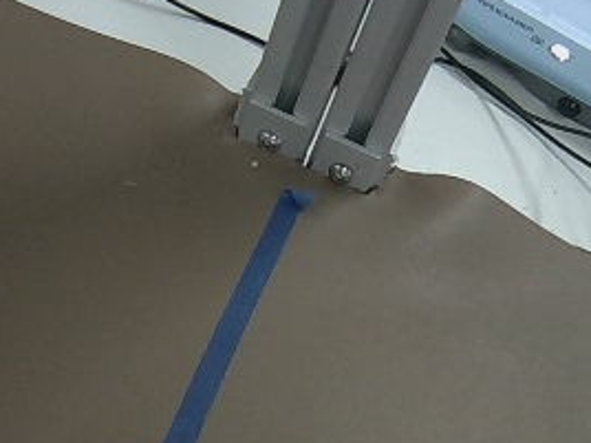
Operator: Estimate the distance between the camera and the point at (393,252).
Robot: About 431mm.
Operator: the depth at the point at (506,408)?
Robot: About 393mm.
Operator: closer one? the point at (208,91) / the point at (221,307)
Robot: The point at (221,307).
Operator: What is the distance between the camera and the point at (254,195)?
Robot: About 429mm.
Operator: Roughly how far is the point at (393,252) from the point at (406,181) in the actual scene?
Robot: About 40mm.
